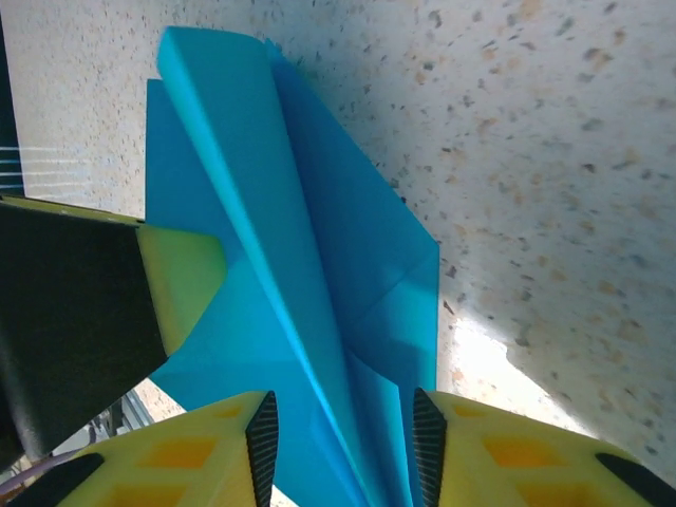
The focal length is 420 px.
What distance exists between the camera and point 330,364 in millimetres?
124

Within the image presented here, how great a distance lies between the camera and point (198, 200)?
13.0cm

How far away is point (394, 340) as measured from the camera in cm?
12.7

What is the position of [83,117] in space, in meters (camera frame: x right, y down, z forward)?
(-0.199, -0.109, 0.318)

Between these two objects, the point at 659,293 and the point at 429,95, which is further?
the point at 429,95

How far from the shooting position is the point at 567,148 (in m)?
0.09

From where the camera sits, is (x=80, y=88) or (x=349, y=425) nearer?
(x=349, y=425)

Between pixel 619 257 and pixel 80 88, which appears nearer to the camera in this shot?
pixel 619 257

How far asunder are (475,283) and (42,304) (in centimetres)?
10.2

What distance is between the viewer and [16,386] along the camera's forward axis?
0.297 ft

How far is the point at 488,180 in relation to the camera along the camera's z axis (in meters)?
0.10

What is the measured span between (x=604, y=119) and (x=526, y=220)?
25 millimetres

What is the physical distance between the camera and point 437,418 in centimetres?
7.4

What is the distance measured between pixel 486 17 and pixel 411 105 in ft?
0.09

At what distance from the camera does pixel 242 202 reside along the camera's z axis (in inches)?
4.20

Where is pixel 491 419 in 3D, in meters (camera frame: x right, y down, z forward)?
(0.027, 0.029, 0.073)

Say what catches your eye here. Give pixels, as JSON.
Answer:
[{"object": "plane", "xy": [307, 275]}]

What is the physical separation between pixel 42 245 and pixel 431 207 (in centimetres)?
9.3
